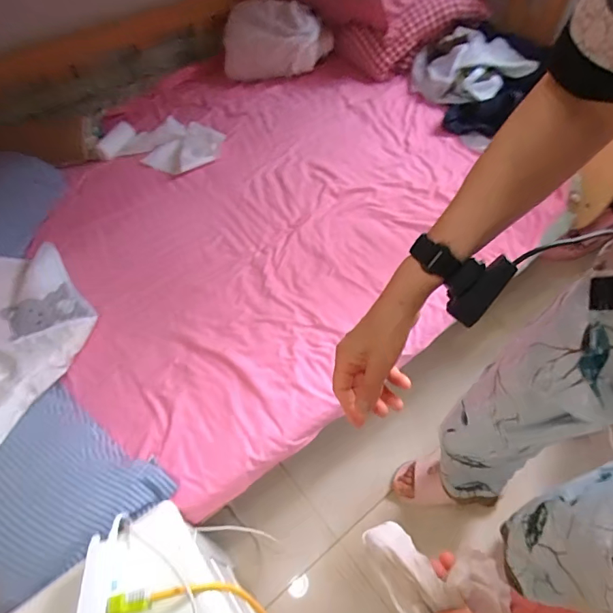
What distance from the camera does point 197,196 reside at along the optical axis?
3.751ft

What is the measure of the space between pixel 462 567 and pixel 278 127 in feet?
3.904

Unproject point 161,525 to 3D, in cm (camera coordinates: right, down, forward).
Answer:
(-19.7, 29.6, 57.6)

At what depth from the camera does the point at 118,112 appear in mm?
1307

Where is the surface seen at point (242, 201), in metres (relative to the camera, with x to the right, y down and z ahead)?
(-0.174, -0.284, 1.148)

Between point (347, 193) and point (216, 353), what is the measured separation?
543 mm

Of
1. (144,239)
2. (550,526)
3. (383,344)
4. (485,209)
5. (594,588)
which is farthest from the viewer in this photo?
(144,239)

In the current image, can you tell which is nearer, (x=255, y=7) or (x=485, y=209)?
(x=485, y=209)

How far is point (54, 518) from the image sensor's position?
1.987 feet

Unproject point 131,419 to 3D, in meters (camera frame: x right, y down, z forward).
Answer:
(-0.316, 0.204, 0.766)

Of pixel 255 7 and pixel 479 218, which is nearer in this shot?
pixel 479 218

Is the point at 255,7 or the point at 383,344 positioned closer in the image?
the point at 383,344

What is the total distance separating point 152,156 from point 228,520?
3.233 feet

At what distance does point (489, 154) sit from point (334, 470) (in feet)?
2.812

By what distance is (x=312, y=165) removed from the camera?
117.9cm

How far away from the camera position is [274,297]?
92.5 centimetres

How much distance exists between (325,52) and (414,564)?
1.449 metres

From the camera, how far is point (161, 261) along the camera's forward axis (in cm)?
102.9

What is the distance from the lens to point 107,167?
4.026 feet

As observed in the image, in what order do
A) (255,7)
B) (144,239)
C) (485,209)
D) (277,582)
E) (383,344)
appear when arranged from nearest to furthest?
(485,209), (383,344), (277,582), (144,239), (255,7)

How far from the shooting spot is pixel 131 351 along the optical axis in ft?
2.879

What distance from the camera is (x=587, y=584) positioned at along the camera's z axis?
0.558 m

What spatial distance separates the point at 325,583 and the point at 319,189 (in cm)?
92.0
